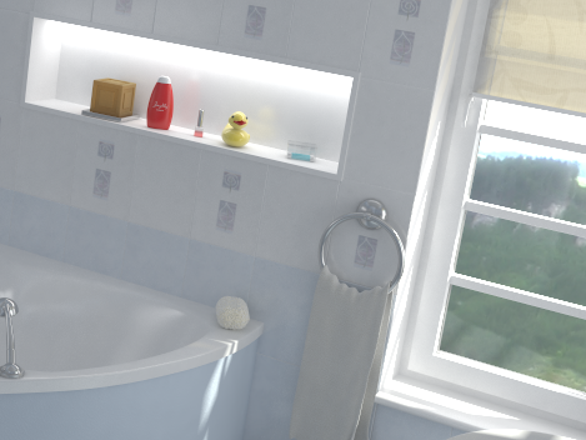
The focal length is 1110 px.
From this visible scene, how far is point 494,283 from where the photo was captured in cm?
368

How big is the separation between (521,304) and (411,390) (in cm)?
46

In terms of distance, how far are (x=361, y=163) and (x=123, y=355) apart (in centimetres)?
108

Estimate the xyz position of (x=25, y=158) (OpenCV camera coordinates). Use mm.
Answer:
(-999, -231, 4072)

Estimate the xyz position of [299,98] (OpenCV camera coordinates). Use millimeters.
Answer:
(20, -420, 3825)

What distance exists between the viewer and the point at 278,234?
3.73m

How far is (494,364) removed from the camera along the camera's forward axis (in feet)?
12.2

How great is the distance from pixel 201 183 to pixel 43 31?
87 cm

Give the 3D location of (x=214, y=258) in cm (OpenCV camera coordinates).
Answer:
(-27, 13, 383)

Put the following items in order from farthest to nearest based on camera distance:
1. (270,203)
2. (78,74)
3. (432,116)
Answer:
(78,74)
(270,203)
(432,116)

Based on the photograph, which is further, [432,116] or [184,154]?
[184,154]

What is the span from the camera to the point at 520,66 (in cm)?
351

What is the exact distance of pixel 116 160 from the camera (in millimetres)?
3923

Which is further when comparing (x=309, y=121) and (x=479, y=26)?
(x=309, y=121)

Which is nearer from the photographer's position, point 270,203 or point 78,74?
point 270,203

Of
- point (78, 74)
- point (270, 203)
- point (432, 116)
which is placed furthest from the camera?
point (78, 74)

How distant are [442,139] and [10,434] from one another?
166 centimetres

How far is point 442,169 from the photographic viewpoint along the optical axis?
3.69 metres

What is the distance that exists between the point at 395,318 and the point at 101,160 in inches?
46.7

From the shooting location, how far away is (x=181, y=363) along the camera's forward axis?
3.35 m

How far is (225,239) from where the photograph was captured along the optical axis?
3804 millimetres

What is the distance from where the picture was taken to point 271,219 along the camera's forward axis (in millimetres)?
3726

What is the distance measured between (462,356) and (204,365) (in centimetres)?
89
